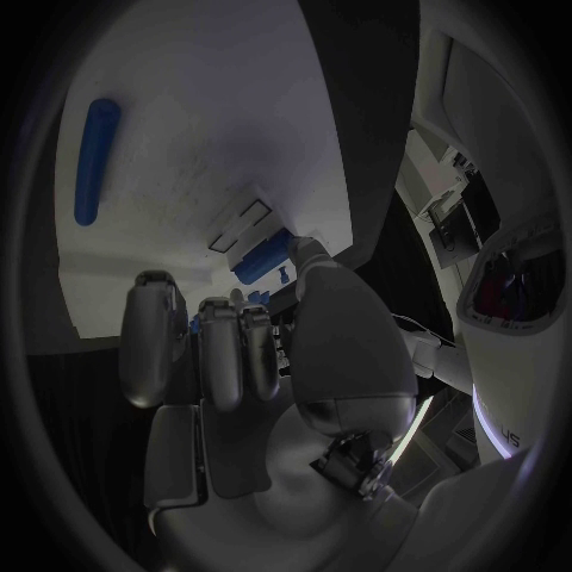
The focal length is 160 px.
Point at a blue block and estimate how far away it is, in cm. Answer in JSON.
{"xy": [271, 253], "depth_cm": 13.8}
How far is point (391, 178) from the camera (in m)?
0.163
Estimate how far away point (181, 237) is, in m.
0.113
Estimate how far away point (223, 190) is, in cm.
9.7
